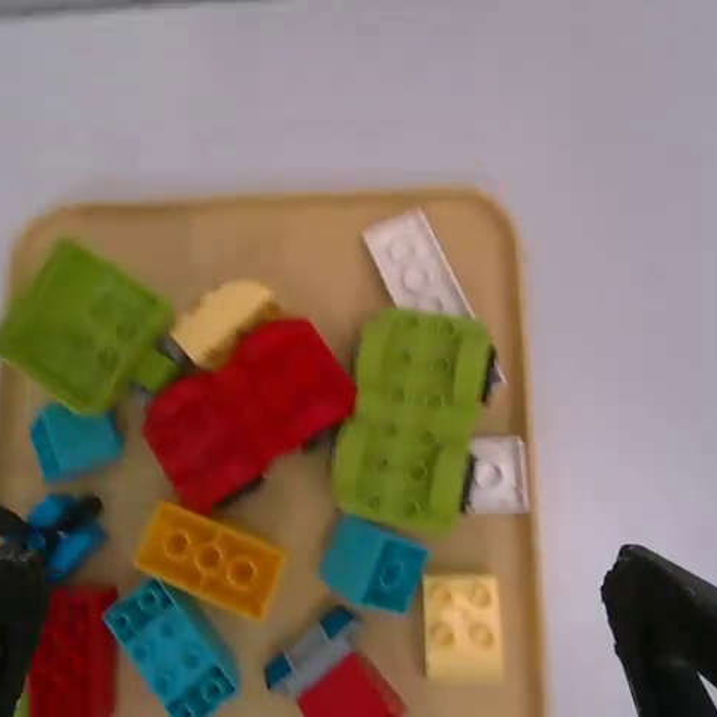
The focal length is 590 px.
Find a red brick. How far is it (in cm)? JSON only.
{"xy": [72, 647], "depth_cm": 26.4}
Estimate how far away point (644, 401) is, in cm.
27.8
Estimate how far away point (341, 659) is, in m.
0.25
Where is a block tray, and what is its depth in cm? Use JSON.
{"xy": [528, 495], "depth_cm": 26.6}
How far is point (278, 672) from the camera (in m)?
0.26
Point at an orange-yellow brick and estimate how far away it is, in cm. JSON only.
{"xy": [211, 560], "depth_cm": 26.3}
